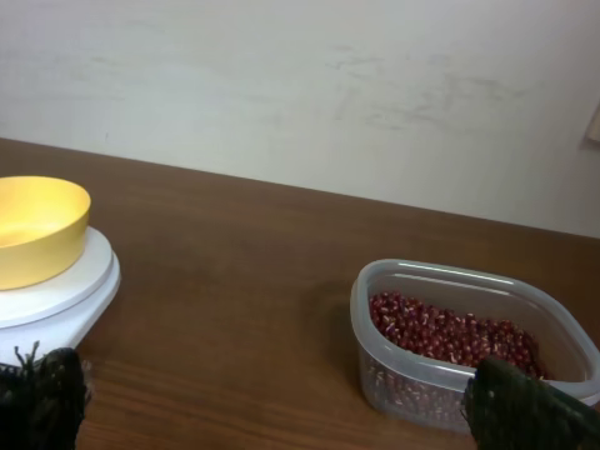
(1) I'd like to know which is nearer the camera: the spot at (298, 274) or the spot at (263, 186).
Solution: spot at (298, 274)
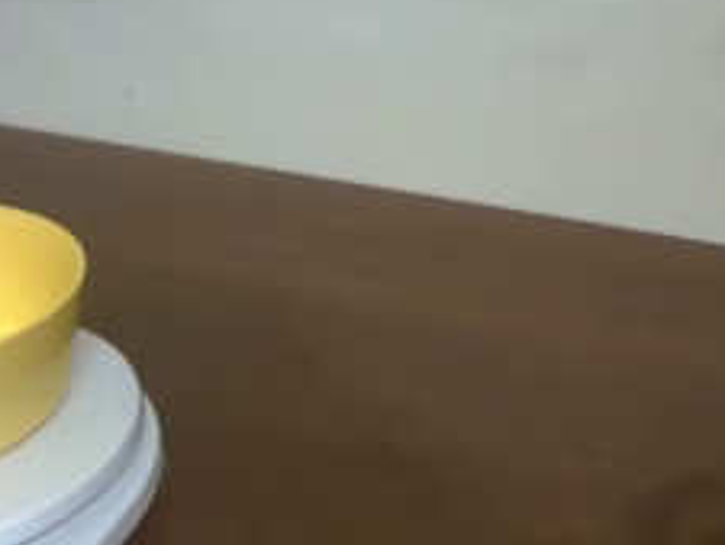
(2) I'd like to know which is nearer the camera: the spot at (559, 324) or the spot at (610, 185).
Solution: spot at (559, 324)
